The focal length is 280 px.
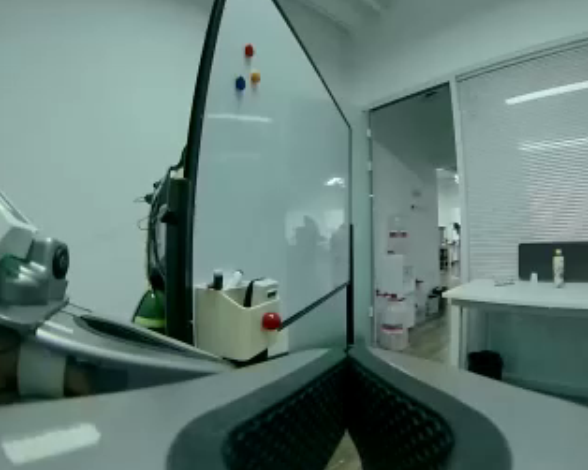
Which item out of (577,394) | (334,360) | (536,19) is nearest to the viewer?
(334,360)

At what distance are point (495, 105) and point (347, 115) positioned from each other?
1356 millimetres

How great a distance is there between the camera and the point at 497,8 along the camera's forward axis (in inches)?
58.39

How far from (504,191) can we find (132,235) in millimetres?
2472

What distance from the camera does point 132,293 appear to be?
67.35 inches

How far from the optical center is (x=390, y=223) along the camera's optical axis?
2.950m

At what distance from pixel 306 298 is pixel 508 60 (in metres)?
2.171

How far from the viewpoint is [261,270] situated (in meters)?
0.674

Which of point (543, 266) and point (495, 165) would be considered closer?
point (543, 266)

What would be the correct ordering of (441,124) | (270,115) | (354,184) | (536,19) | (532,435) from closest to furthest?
(532,435), (270,115), (536,19), (354,184), (441,124)

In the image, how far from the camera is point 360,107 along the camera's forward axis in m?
2.684

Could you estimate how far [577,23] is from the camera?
1.015 meters

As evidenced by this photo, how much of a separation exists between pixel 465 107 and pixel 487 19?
31.93 inches

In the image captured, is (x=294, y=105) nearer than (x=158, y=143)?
Yes

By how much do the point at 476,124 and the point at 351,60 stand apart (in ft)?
5.688

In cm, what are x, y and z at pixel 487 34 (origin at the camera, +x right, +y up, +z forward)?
(147.3, 160.3, 158.4)

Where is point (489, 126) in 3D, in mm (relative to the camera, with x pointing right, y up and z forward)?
(1410, 798, 1661)

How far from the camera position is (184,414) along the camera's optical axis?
6.8 centimetres

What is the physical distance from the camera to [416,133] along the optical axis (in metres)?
3.157

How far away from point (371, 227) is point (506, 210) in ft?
4.380

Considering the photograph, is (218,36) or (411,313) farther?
(411,313)

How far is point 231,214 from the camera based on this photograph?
566 mm

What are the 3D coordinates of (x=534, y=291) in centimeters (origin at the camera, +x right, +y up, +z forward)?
(129.3, -33.8, 119.3)
